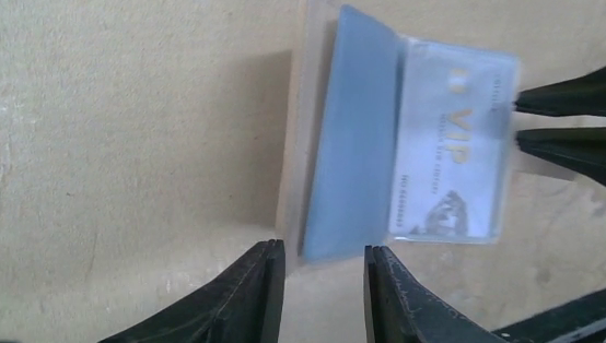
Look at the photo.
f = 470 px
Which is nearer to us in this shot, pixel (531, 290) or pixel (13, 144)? pixel (13, 144)
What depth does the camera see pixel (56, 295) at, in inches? 7.5
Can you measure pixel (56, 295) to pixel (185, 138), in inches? 3.1
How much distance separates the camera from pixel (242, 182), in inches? 8.3
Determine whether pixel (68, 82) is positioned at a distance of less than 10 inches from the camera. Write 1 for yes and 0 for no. 1
